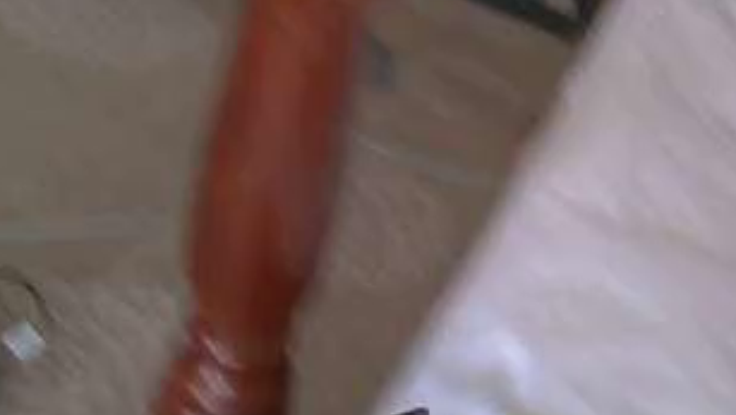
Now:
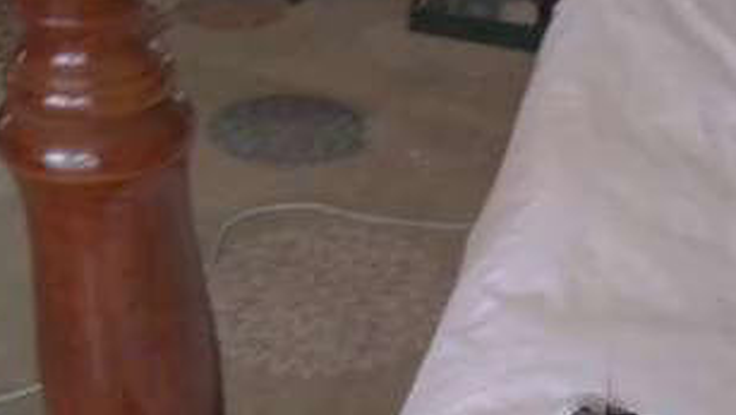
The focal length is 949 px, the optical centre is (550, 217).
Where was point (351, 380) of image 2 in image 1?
[350, 290]
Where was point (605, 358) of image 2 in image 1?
[652, 268]
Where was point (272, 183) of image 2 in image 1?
hidden
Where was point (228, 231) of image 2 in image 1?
hidden
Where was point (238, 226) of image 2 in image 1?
hidden
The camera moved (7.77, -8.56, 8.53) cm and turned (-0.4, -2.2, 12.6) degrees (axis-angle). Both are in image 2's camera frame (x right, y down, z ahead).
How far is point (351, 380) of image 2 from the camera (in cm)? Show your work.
Match in image 1: (350, 290)
Lens distortion: small
Corrected for the turn = (350, 290) rotated by (0.4, 2.2, -12.6) degrees = (407, 320)
Shift in y = 320 - 380 = -60 px
Pixels from centre = 320 - 217 = 103 px
Depth = (focal length · move down - pixels from centre · move ahead) / shift = (949 · (-8.56) - 103 · 8.53) / (-60) = (-8123.44 - 878.59) / (-60) = -9002.03 / (-60) = 150.0 cm
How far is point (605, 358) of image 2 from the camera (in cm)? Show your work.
Match in image 1: (652, 268)
Lens distortion: small
Corrected for the turn = (652, 268) rotated by (0.4, 2.2, -12.6) degrees = (697, 234)
Shift in y = 234 - 358 = -124 px
Pixels from centre = 234 - 217 = 17 px
Depth = (focal length · move down - pixels from centre · move ahead) / shift = (949 · (-8.56) - 17 · 8.53) / (-124) = (-8123.44 - 145.01) / (-124) = -8268.45 / (-124) = 66.7 cm
